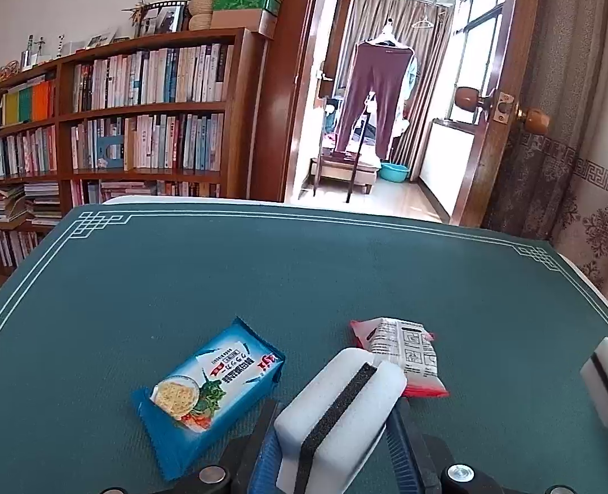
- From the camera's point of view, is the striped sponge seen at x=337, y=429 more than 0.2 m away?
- no
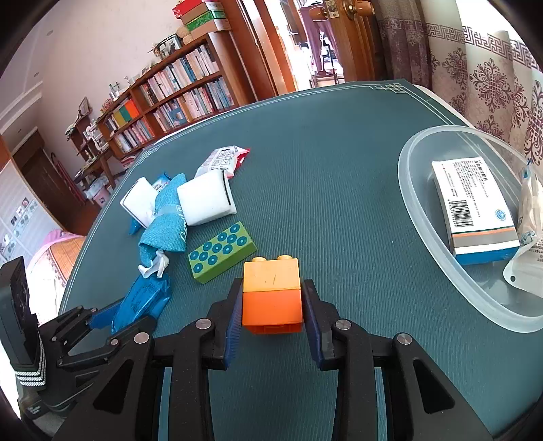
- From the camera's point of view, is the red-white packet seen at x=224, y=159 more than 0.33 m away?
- no
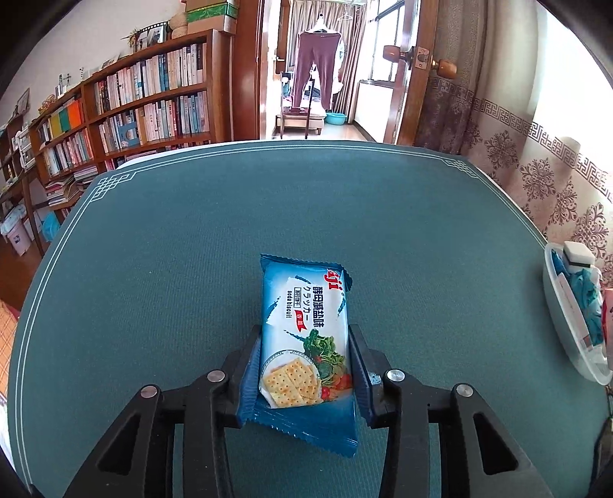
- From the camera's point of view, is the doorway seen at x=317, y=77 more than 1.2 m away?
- yes
